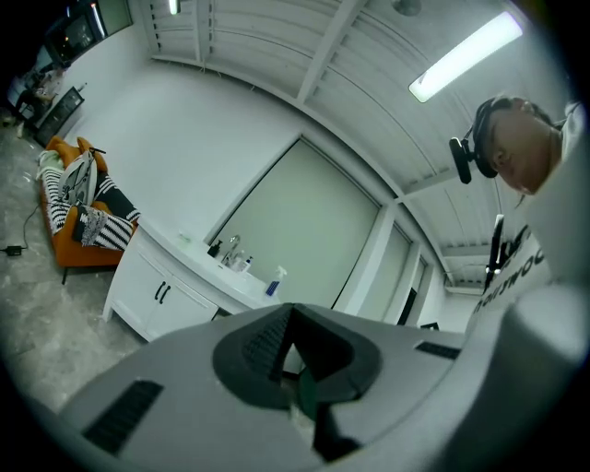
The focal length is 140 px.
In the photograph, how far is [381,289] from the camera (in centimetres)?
181.2

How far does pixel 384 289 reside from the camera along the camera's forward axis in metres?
1.837

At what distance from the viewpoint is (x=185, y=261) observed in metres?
0.578

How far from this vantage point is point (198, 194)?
41.69 inches

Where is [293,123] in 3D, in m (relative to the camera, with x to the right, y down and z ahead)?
(-0.006, -1.404, 1.435)

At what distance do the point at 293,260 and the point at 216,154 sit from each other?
133.8 centimetres

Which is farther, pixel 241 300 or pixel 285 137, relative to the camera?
pixel 285 137

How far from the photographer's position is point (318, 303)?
59.40 inches

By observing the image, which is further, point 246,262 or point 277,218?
point 277,218

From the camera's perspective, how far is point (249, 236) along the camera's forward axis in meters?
1.345

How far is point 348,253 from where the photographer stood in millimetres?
1682

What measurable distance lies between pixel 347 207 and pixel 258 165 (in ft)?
3.933

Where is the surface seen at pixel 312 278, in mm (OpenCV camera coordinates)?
(200, 473, 1511)

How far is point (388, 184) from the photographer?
1.665 meters

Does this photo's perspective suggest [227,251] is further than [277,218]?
No

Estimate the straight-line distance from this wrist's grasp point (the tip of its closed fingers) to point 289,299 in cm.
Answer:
144.3

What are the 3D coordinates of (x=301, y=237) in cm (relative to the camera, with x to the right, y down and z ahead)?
(8.5, 0.8, 151.4)

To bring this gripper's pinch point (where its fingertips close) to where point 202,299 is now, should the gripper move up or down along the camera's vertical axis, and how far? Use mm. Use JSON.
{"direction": "down", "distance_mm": 274}

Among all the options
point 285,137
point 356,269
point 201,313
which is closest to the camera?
point 201,313

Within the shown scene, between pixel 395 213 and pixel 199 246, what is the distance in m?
2.505

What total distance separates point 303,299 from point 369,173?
72.63 inches

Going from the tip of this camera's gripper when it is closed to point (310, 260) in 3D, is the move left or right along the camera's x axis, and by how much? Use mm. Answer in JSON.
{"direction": "right", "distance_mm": 170}

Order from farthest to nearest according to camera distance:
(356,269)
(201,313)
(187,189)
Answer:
(356,269) → (187,189) → (201,313)

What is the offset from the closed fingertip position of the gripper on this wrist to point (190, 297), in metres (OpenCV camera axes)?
(-0.551, 0.265, 0.486)

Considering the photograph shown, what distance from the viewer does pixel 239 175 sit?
118.4 cm

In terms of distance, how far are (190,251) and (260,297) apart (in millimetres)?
524

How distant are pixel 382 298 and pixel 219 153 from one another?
278.2 cm
